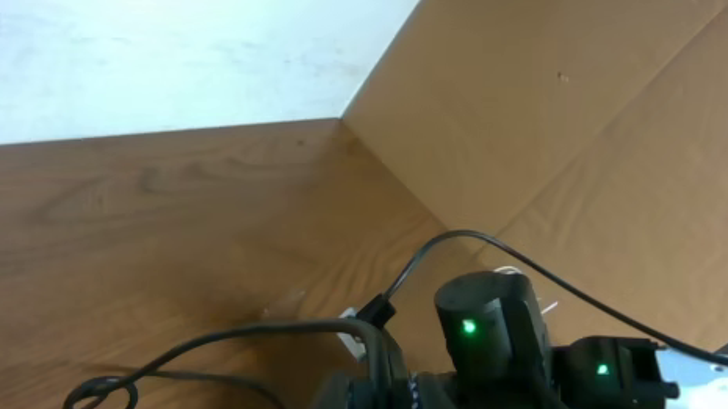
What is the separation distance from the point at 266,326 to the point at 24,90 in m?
0.347

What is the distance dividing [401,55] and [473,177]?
280 mm

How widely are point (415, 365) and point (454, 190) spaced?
43.0cm

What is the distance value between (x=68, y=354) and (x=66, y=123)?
288mm

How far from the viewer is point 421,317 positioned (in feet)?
2.514

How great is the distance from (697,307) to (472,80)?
565 millimetres

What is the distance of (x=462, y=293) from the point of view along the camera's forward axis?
0.360 meters

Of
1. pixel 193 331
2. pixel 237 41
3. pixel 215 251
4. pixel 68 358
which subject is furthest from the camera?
pixel 237 41

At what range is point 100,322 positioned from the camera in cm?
47.6

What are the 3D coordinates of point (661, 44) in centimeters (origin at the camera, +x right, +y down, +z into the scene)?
(47.4, -25.4, 79.0)

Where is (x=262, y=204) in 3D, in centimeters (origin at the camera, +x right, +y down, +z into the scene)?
(-14.6, 0.0, 74.2)

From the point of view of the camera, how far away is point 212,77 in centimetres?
72.1

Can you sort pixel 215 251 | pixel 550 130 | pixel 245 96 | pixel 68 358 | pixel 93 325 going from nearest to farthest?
pixel 68 358
pixel 93 325
pixel 215 251
pixel 245 96
pixel 550 130

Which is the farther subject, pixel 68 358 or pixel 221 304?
pixel 221 304

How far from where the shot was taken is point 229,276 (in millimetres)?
606

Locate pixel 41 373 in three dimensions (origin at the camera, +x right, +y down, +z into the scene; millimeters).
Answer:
(-260, 137, 415)

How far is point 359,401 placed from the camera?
82 millimetres

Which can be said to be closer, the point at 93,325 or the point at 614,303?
the point at 93,325

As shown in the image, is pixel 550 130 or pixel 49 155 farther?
pixel 550 130

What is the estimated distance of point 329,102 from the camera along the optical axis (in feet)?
3.369

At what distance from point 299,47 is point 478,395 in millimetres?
632

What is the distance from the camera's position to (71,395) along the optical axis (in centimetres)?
41.5

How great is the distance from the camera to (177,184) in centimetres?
67.0
